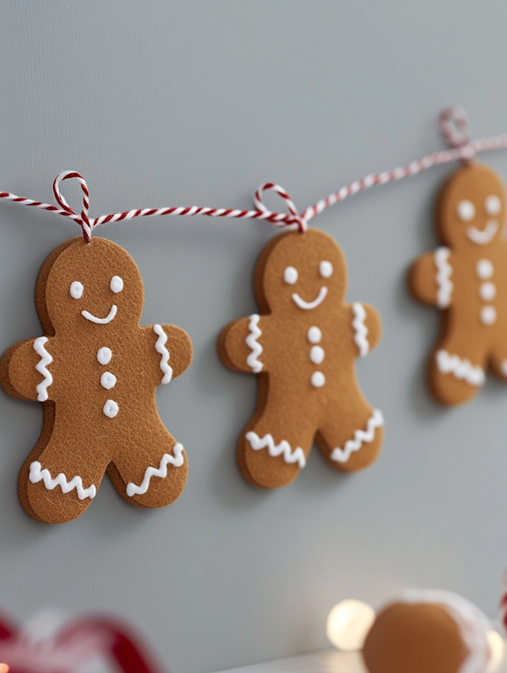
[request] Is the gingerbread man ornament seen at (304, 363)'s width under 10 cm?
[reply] yep
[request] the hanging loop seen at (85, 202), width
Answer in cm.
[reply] 1.0
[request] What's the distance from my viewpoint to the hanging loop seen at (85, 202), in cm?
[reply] 37.1
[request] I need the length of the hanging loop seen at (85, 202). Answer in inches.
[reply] 1.0
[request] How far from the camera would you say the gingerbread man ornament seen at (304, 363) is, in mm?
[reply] 413
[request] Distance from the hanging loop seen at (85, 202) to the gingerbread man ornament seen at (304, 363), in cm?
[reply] 10.3
